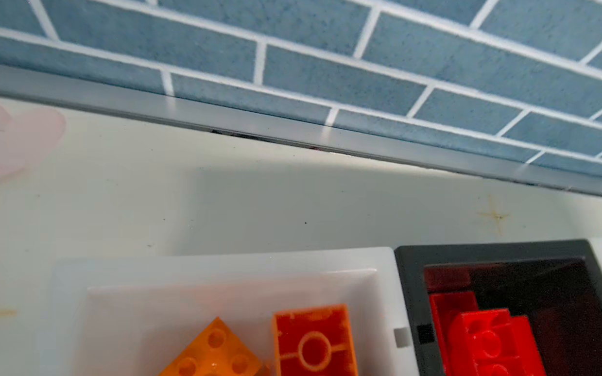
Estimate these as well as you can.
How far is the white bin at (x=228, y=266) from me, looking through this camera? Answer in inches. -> Depth: 4.7 inches.
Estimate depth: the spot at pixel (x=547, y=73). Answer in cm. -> Its depth is about 22.3 centimetres.
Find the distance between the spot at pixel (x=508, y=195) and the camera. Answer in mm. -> About 270 millimetres from the camera.
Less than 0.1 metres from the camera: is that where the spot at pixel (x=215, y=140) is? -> no
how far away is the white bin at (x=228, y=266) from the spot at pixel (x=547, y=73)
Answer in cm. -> I get 25.3 centimetres.
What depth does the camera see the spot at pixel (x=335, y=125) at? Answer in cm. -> It's roughly 28.4 centimetres from the lens.
